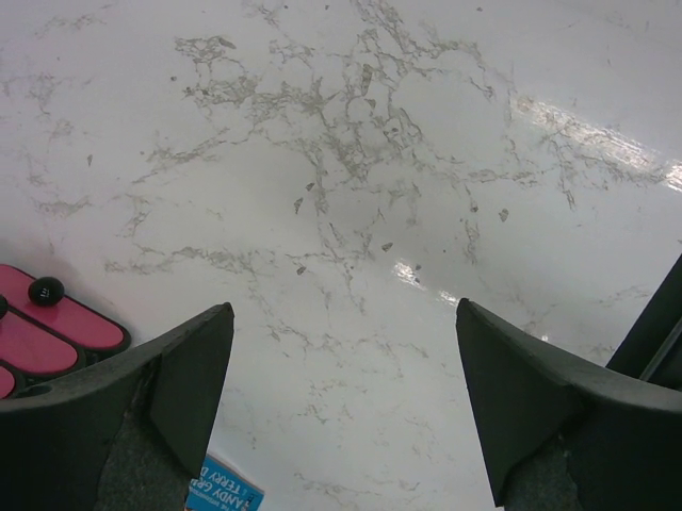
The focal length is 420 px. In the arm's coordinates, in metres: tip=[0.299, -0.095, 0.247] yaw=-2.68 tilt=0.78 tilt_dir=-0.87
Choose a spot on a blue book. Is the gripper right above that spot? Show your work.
Blue book: pixel (221, 489)
Where the gripper would land: (406, 244)
Error right in the image ≈ -0.185 m
Error up in the image ≈ -0.253 m
Image right, in the arm's axes = (cos(yaw), sin(yaw)) = (cos(-2.68), sin(-2.68)) = (-0.895, -0.445)
Image up, in the arm's axes = (-sin(yaw), cos(yaw)) = (0.445, -0.895)
Move = error right · image right + error up · image up = -0.185 · (-0.895, -0.445) + (-0.253) · (0.445, -0.895) = (0.053, 0.309) m
Target = tip + move = (0.299, -0.095) + (0.053, 0.309) = (0.352, 0.214) m
Length of the move = √(0.053² + 0.309²) = 0.314 m
Lined up (within 0.02 m)? 0.314 ≥ 0.02, so no
